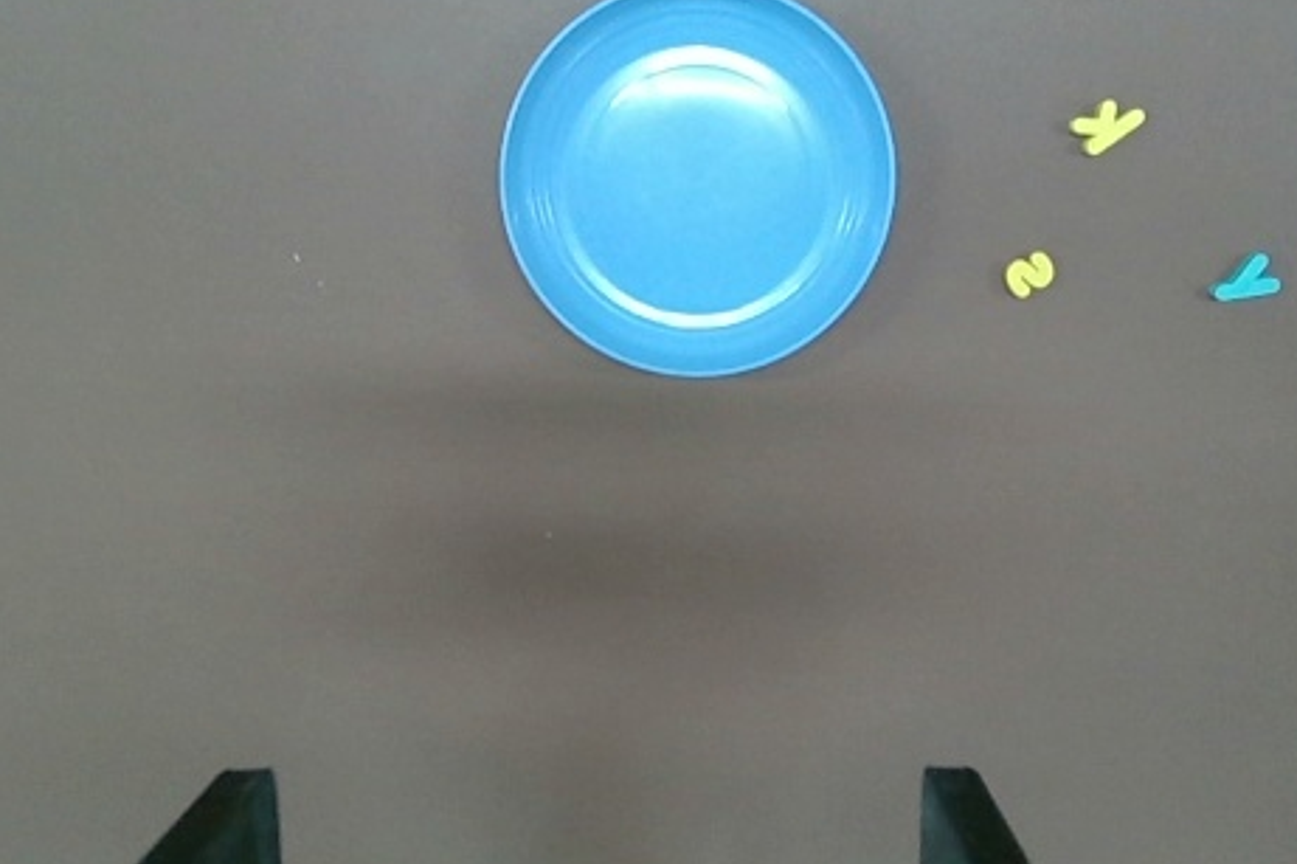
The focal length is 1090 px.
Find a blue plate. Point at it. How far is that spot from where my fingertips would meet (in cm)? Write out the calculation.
Where the fingertips would meet: pixel (604, 793), depth ≈ 16.4 cm
Blue plate: pixel (699, 150), depth ≈ 55.7 cm
Ahead = object depth - fingertip depth = 55.7 - 16.4 = 39.3 cm
Right of the fingertips ≈ 2.4 cm
Down from the fingertips ≈ -18.0 cm
Distance = √(ahead² + right² + down²) = √(39.3² + 2.4² + (-18.0)²) = 43.3 cm
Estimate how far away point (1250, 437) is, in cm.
60.1
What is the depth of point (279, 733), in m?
0.64
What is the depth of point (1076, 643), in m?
0.63
